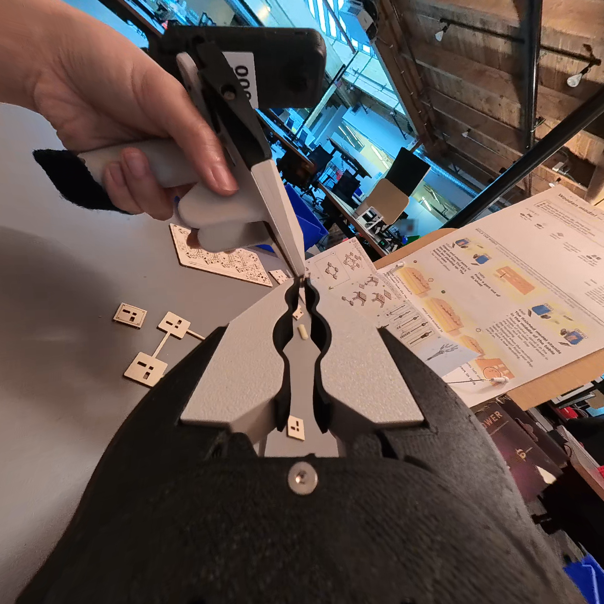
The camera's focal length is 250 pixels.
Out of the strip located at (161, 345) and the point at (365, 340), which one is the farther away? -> strip located at (161, 345)
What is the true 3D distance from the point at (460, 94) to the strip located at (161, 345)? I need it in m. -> 6.95
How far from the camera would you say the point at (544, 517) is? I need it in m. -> 1.46
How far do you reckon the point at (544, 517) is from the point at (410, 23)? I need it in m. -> 6.77
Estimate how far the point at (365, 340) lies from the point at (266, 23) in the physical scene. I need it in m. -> 7.21
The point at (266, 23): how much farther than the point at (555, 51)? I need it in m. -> 1.86
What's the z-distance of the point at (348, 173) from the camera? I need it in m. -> 4.49
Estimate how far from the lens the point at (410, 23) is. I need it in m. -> 4.41
